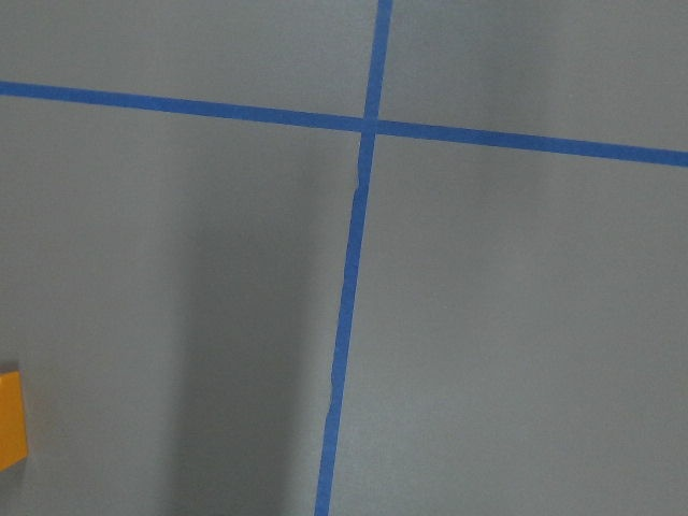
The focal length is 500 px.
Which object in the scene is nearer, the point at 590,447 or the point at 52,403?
the point at 590,447

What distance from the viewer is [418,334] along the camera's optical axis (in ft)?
1.131

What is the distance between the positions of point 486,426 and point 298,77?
27.5 cm

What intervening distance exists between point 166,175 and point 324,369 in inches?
6.98

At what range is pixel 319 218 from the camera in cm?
34.8

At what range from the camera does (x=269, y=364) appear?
1.152 ft

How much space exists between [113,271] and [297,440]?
0.178 meters

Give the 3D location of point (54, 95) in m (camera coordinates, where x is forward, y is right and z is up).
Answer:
(0.358, -0.210, 0.117)

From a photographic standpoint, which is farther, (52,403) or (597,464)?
(52,403)

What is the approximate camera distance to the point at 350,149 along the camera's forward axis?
34.6 centimetres

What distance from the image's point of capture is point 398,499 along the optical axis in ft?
1.136

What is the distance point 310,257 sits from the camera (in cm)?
34.9

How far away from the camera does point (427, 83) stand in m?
0.342

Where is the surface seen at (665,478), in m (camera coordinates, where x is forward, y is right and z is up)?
(0.336, 0.218, -0.151)

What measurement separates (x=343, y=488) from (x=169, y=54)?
1.085 feet

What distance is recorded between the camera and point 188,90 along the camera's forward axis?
35.3 centimetres

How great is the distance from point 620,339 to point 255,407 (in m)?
0.256

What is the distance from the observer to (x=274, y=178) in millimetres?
350

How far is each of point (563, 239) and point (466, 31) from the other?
0.515 ft

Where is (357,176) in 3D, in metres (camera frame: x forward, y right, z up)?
(0.346, 0.008, 0.055)
